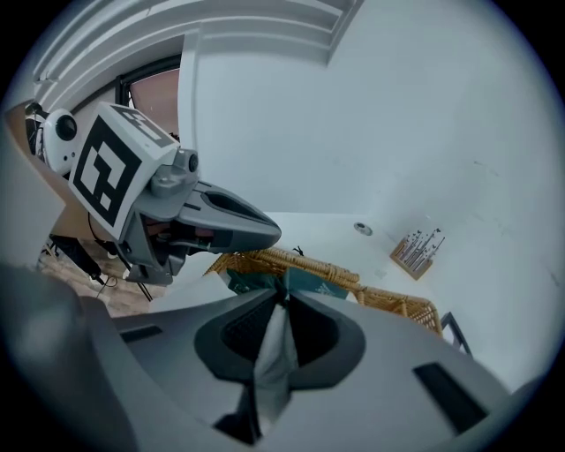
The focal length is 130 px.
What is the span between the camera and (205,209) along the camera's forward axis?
93mm

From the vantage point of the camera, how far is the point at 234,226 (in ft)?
0.333

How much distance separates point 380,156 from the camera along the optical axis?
0.387m

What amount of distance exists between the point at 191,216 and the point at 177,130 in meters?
1.608

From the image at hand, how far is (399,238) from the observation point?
13.22 inches

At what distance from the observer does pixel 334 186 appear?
0.692 metres

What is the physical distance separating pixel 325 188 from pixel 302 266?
2.331 feet

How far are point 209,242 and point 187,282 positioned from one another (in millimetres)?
175

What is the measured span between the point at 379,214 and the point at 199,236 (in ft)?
1.728

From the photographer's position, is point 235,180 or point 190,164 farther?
point 235,180

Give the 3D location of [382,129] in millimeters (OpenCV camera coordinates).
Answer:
(356, -332, 351)

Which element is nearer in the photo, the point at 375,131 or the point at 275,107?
the point at 375,131

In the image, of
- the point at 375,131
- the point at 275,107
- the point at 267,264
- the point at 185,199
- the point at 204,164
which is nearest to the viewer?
the point at 185,199

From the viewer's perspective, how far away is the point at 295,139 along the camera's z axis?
813mm

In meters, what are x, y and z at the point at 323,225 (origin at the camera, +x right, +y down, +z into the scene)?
(0.121, 0.011, 0.389)

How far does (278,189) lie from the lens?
101.9 centimetres

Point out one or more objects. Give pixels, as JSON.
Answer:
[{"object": "green pack", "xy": [306, 281]}, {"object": "white tissue", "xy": [273, 353]}]

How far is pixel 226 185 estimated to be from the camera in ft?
3.109
